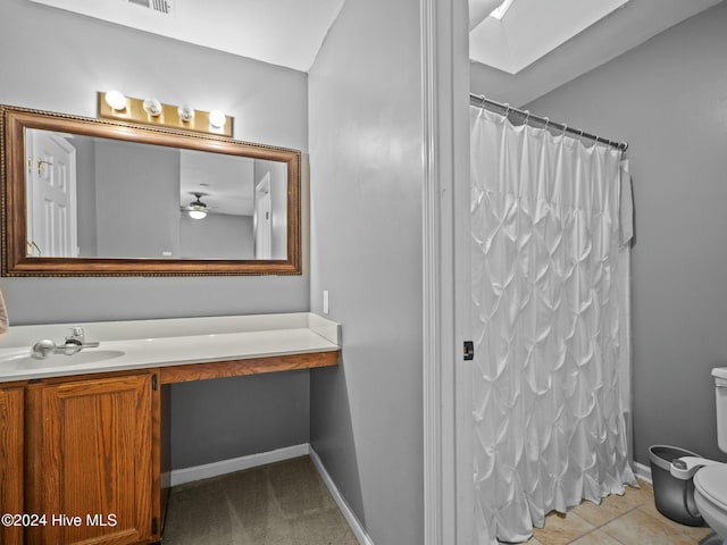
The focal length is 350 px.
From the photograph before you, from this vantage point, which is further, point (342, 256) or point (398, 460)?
point (342, 256)

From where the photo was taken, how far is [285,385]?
2.24 meters

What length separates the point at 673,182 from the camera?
192 centimetres

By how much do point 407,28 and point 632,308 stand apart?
6.58ft

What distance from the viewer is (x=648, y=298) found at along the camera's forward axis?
6.64 feet

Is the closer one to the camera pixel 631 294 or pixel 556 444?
pixel 556 444

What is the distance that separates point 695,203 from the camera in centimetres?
184

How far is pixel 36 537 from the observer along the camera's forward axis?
127 cm

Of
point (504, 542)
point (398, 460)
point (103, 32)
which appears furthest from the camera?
point (103, 32)

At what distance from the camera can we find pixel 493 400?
154 cm

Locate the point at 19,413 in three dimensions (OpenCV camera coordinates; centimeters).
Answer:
(-120, 50, 124)

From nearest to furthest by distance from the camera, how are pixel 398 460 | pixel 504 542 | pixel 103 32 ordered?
pixel 398 460 → pixel 504 542 → pixel 103 32

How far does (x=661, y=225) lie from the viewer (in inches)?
77.4

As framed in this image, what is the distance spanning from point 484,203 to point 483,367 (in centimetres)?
71

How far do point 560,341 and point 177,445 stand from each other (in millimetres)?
2121

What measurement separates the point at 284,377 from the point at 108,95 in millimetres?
1816

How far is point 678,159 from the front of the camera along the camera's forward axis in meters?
1.89

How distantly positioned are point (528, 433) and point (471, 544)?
78cm

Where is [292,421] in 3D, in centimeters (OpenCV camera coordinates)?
(-45, 95, 225)

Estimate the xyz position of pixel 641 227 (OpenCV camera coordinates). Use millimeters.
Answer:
(1611, -260, 2051)

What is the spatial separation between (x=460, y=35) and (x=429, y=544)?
1.51 metres

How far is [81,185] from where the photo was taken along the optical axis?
181cm
